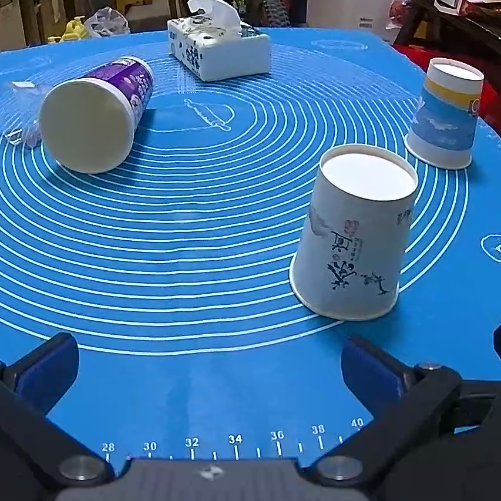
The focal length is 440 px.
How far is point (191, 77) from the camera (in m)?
0.506
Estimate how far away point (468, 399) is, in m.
0.084
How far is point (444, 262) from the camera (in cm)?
26.6
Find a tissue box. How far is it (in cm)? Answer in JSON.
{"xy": [213, 56], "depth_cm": 47.2}
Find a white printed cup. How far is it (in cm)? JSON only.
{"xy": [357, 226], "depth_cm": 20.0}
